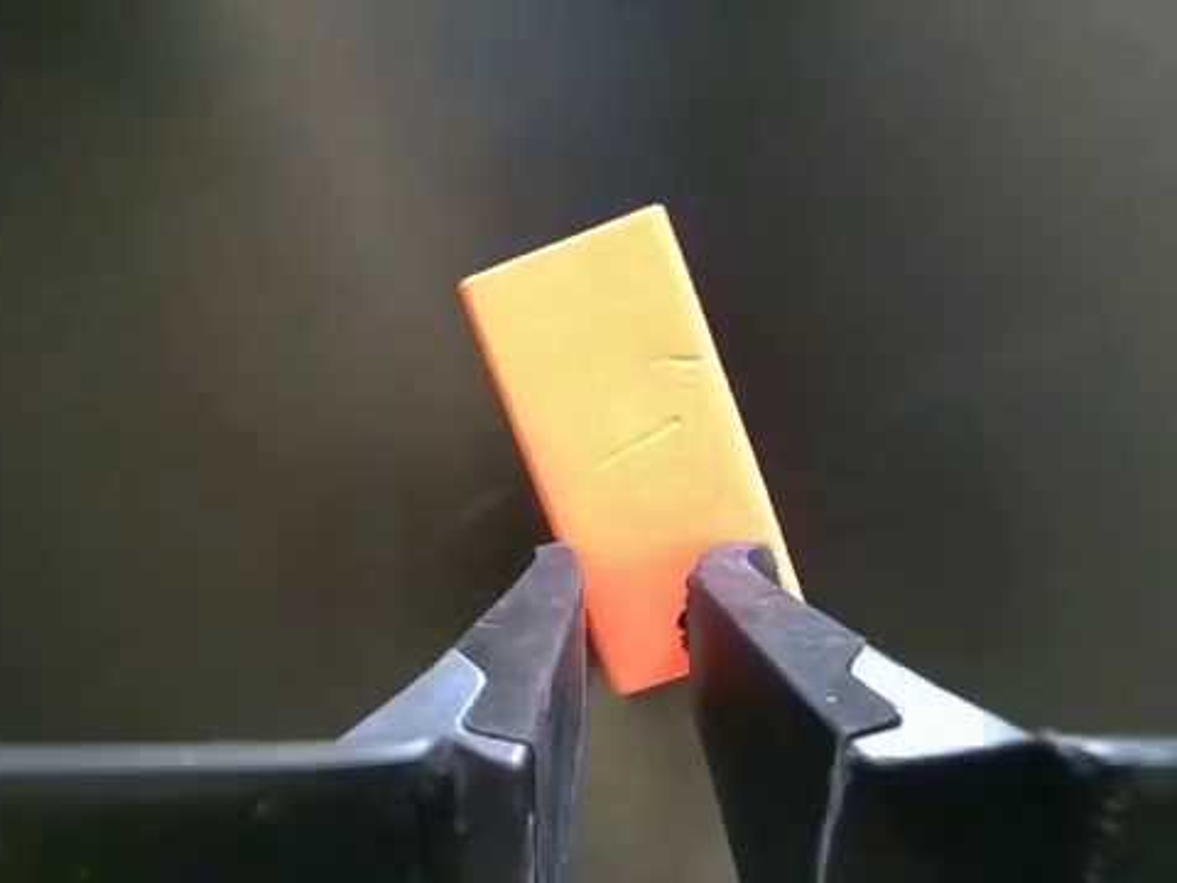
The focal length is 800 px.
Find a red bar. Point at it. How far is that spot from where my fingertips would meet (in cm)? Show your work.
Where the fingertips would meet: at (642, 581), depth ≈ 10.9 cm
Red bar: at (628, 477), depth ≈ 10.2 cm
Ahead = object depth - fingertip depth = 10.2 - 10.9 = -0.7 cm
Right of the fingertips ≈ -0.2 cm
Down from the fingertips ≈ -1.4 cm
Distance = √(ahead² + right² + down²) = √((-0.7)² + (-0.2)² + (-1.4)²) = 1.6 cm
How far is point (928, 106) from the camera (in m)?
0.108
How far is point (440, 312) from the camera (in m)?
0.115
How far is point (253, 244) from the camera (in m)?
0.115
